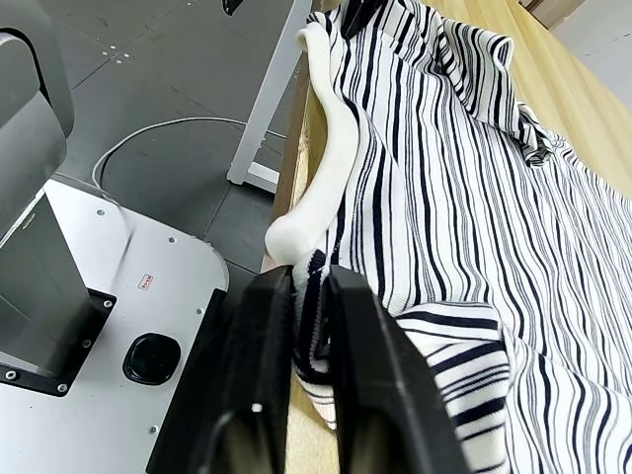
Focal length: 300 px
**Question:** Next, the distance between the white collar located at (x=316, y=189) and the spot at pixel (x=129, y=299). Measure in cm.
**Answer:** 54.3 cm.

**Question:** Guess how far the spot at pixel (x=191, y=320) is from the lens. Measure in cm.
**Answer:** 56.4 cm.

**Question:** What's the z-distance of the white collar located at (x=316, y=189) from the camera, in cm?
**Answer:** 11.5 cm.

**Question:** What depth does the camera see the spot at pixel (x=129, y=299) at, in cm?
**Answer:** 53.4 cm.

**Question:** Depth of the spot at pixel (x=9, y=378) from the viewer, in cm?
**Answer:** 41.2 cm.

**Question:** Guess how far the spot at pixel (x=222, y=221) is from the lens. Measure in cm.
**Answer:** 88.7 cm.

